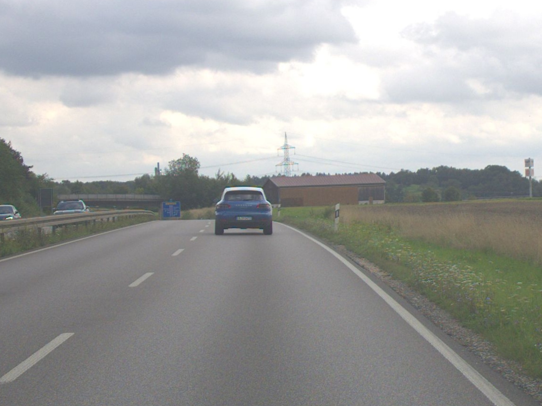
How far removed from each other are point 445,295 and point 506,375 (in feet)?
29.7

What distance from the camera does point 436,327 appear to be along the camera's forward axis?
17.2 meters

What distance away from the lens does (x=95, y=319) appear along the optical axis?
59.8 ft

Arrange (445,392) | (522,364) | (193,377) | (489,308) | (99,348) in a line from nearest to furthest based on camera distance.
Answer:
1. (445,392)
2. (193,377)
3. (522,364)
4. (99,348)
5. (489,308)

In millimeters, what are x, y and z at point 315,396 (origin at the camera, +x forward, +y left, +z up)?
(11748, -317, -1388)

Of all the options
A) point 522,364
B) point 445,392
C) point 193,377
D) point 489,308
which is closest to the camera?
point 445,392

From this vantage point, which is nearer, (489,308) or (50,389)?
(50,389)

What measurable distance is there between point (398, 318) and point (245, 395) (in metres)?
6.80

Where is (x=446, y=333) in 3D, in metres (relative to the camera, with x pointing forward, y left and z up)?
(16.39, -1.77, -1.31)

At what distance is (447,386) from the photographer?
40.4 feet

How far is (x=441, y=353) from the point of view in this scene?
48.0ft

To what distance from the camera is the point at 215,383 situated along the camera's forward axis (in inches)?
488

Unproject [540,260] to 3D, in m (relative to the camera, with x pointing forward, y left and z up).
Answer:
(33.14, -5.50, -1.16)

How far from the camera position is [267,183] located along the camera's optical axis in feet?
170

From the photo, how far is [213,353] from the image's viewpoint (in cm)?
1463

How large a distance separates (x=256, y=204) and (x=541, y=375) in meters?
40.3

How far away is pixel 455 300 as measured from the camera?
2075 centimetres

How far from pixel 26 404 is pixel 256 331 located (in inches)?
228

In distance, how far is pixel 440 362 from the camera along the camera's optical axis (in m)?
13.9

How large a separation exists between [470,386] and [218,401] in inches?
81.6

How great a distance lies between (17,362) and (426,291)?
10.3 metres

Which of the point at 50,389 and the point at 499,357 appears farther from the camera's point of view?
the point at 499,357

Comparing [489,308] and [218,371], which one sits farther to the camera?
[489,308]
